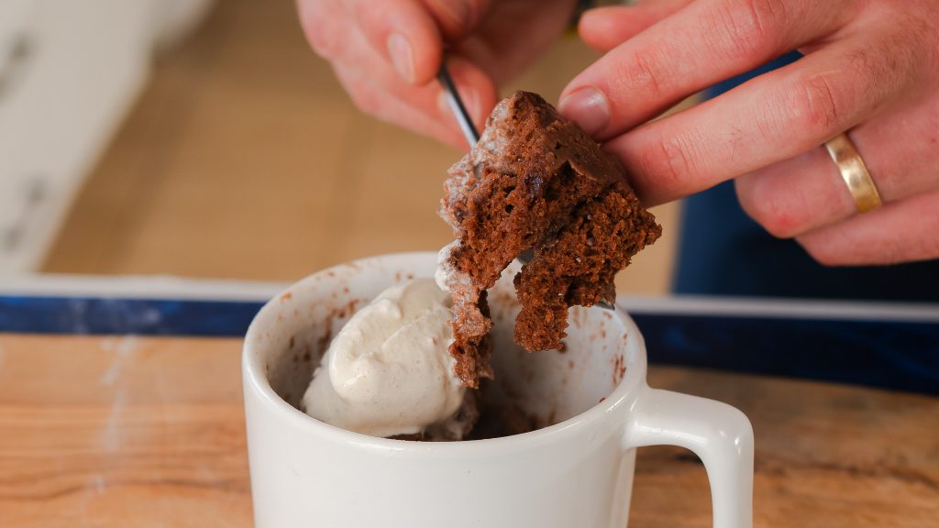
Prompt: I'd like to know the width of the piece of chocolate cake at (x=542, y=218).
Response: Probably around 0.039 m.

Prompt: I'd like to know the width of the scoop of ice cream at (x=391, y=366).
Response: Probably around 0.035 m.

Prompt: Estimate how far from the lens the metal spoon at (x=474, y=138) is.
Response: Around 0.347 m.

